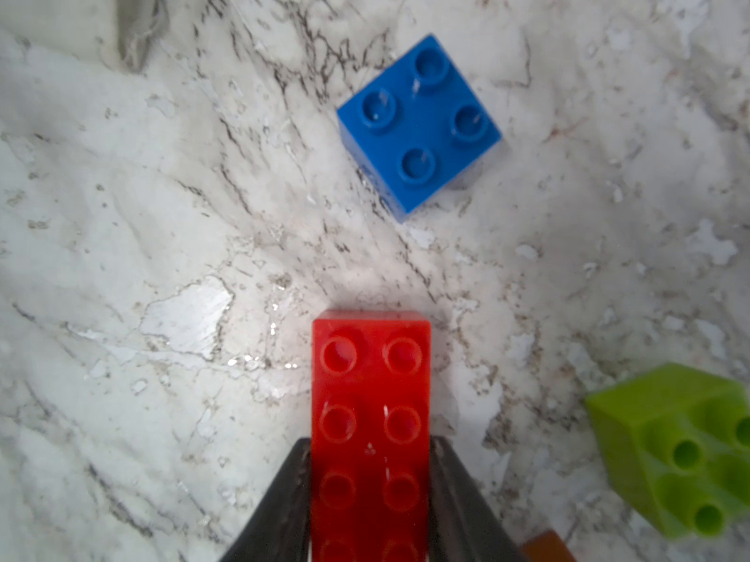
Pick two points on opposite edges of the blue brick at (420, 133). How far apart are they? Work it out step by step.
True size: about 3.1 cm
Opposite edges: (375, 78), (455, 176)
Size in the image = sqrt((455 - 375)^2 + (176 - 78)^2) = 127 px
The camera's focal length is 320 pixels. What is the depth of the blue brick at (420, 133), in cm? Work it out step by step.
Depth = focal length * true size / size in the image = 320 * 3.1 / 127 = 7.8 cm
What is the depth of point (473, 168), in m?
0.10
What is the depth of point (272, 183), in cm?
10.1
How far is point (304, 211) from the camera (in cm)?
10.1
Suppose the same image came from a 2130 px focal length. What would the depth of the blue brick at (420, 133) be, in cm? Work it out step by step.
Depth = focal length * true size / size in the image = 2130 * 3.1 / 127 = 52.0 cm
